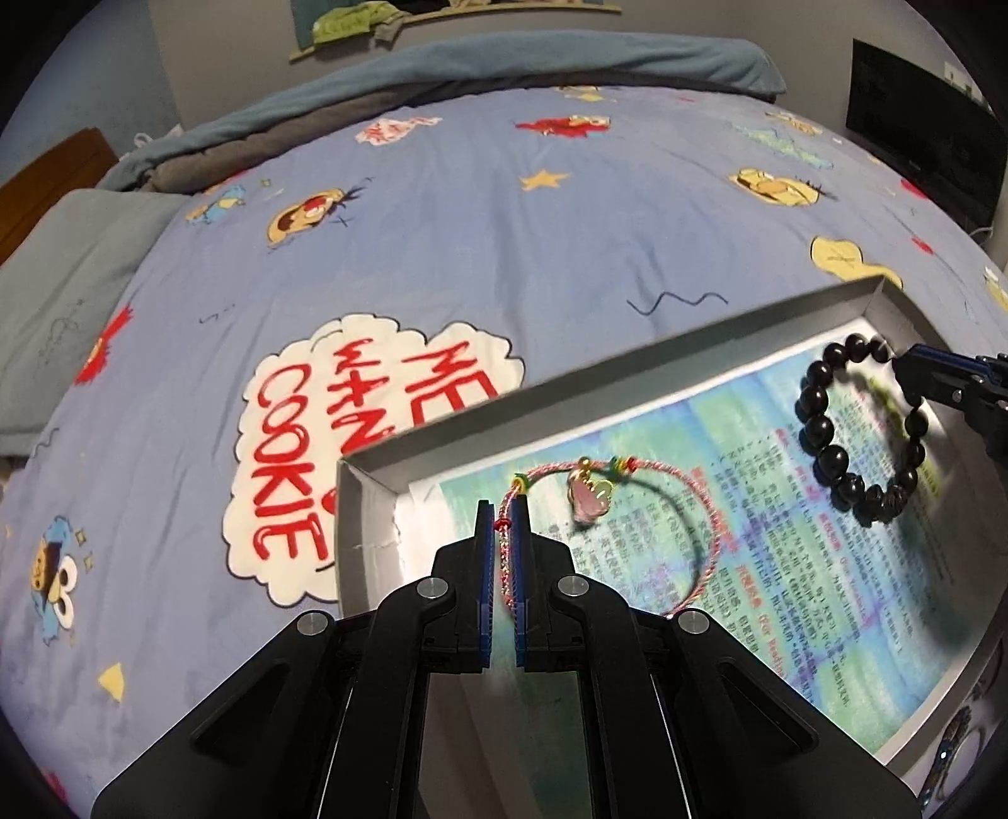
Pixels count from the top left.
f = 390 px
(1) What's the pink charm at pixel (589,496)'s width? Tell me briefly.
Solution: Maybe 0.016 m.
